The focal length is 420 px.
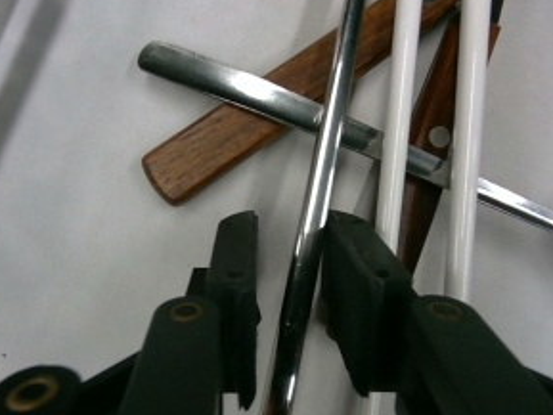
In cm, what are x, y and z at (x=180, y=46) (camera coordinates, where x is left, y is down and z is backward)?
(2.7, -4.6, -11.8)

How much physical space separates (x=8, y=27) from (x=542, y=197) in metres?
0.16

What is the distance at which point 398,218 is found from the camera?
10.9 centimetres

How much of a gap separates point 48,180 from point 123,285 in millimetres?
36

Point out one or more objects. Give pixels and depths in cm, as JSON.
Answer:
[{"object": "spoon", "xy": [270, 96], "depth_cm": 10.6}, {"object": "metal chopstick", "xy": [318, 197], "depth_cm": 9.3}]

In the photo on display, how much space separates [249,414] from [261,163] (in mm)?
66

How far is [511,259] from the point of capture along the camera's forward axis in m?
0.13

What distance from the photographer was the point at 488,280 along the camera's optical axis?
0.411 ft

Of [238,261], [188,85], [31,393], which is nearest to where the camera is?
[31,393]

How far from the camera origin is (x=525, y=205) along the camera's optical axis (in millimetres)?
112

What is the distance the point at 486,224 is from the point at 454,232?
25mm

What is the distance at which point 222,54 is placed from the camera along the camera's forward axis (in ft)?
0.39

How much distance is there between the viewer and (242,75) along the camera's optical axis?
10.7 cm

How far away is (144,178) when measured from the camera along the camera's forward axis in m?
0.12

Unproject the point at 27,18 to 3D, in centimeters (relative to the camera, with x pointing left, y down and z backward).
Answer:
(7.0, -5.3, -11.3)

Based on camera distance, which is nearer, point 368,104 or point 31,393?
point 31,393

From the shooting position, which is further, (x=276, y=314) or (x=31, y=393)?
(x=276, y=314)

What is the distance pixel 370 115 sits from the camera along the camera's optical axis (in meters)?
0.12
